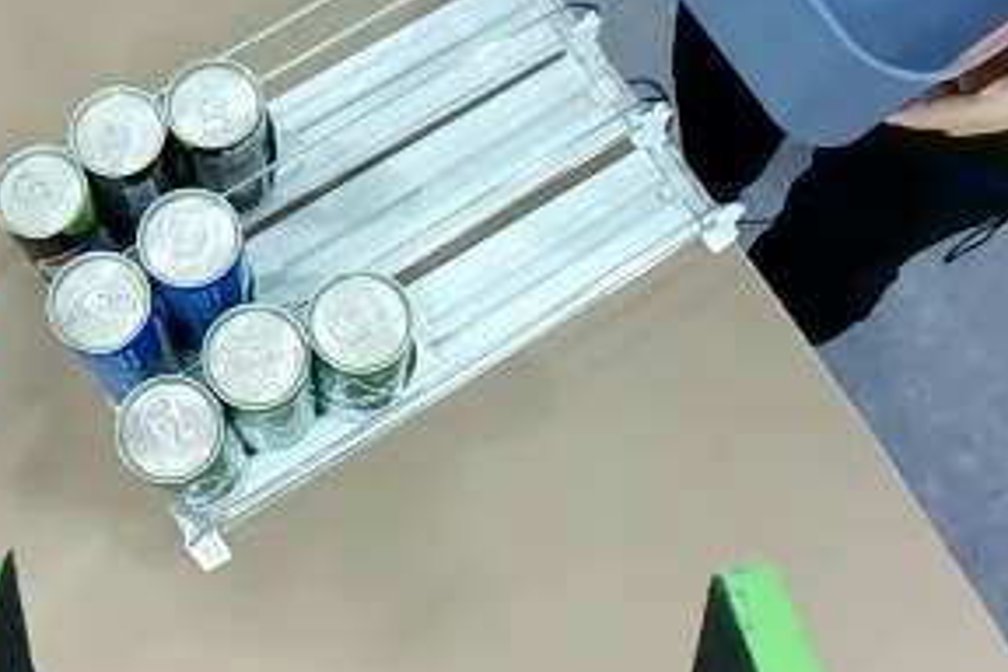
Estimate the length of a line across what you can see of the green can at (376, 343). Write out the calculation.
Physical span ~ 4.8 cm
Edges: (313, 343), (414, 343)
Span in the image = 414 - 313 = 101 px
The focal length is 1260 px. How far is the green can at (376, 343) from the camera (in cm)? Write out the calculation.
Depth = focal length * physical span / span in the image = 1260 * 4.8 / 101 = 59.9 cm
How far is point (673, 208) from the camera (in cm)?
75.7
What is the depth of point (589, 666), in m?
0.675
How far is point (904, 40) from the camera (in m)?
0.537
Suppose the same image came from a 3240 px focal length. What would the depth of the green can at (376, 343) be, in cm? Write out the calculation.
Depth = focal length * physical span / span in the image = 3240 * 4.8 / 101 = 154.0 cm
